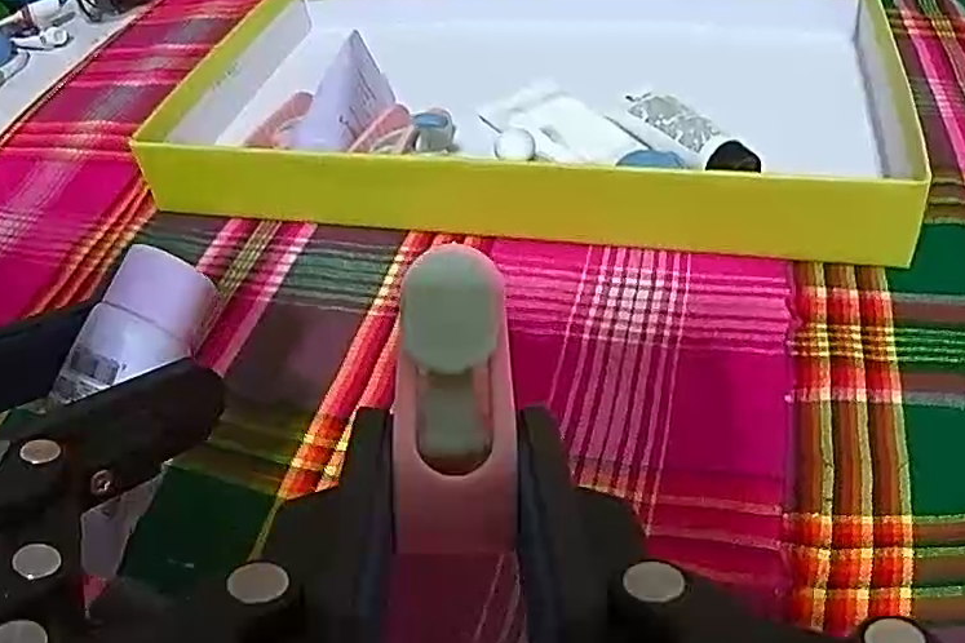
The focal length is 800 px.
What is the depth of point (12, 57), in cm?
49.9
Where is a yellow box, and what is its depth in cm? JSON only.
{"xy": [638, 10], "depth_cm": 35.0}
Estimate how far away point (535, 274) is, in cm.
24.8
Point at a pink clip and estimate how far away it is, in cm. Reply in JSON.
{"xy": [459, 506], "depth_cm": 10.6}
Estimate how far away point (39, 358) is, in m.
0.16
